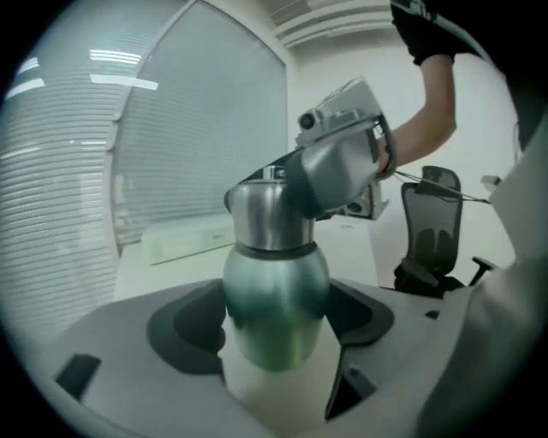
3D distance between the silver lid at pixel (x=265, y=214) and the point at (x=305, y=121) (cm): 13
dist the point at (x=189, y=141) to the point at (x=191, y=215) (cm): 30
range to the silver lid at pixel (x=265, y=214) (cm): 6
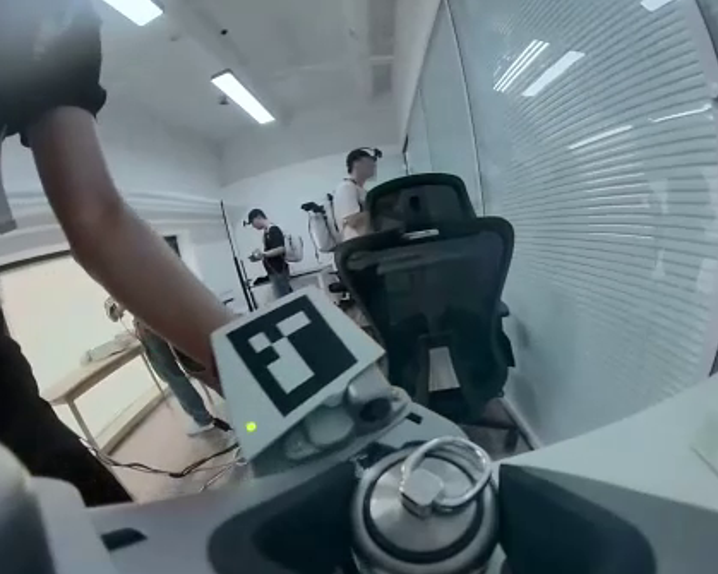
3D distance between the black office chair at pixel (x=425, y=271) and the point at (x=273, y=122) (cm): 442
dist the point at (x=607, y=430) to the point at (x=237, y=177) (cm): 500
range to the black office chair at pixel (x=425, y=271) (cm): 68
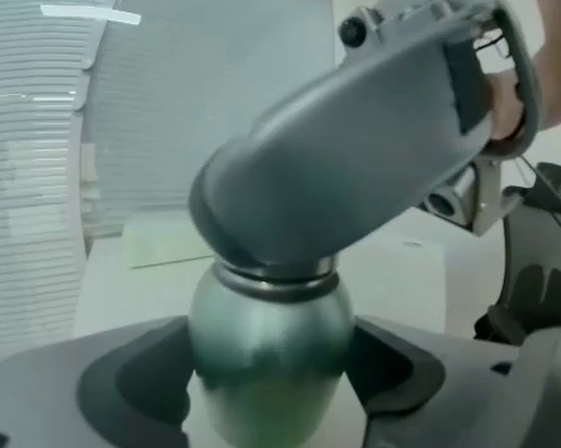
3D distance between the cup at pixel (x=269, y=326) and the point at (x=204, y=114) (cm): 59
dist the point at (x=137, y=92) to the point at (x=150, y=316) (cm): 52
range to the cup at pixel (x=269, y=326) (cm): 6
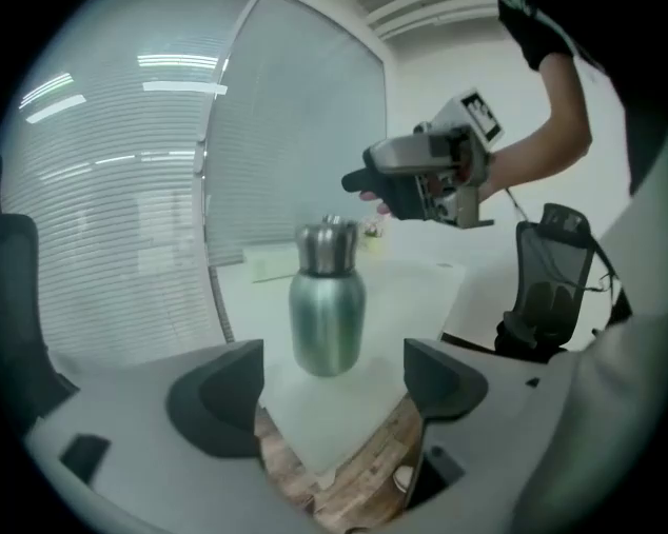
3D distance between the point at (x=220, y=245) and the point at (x=451, y=198) (cm): 61
dist the point at (x=421, y=232) to the point at (x=389, y=351) (cm): 90
range to the point at (x=220, y=245) (cm): 47
